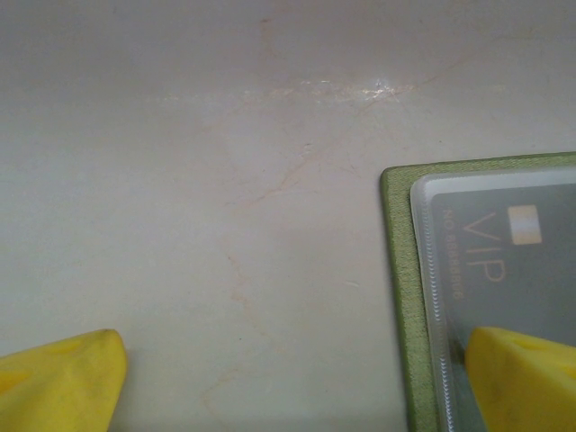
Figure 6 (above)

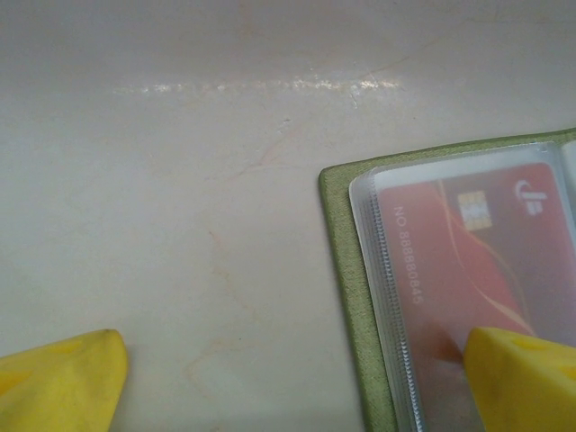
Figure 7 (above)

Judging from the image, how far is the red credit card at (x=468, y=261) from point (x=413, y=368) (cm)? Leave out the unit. 3.4
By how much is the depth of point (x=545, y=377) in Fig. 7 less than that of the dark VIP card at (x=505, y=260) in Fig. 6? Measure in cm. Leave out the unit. 3.2
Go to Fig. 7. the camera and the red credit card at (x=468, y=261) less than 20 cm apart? yes
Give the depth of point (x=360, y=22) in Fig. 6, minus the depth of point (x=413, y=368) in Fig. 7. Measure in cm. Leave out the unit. 2.2
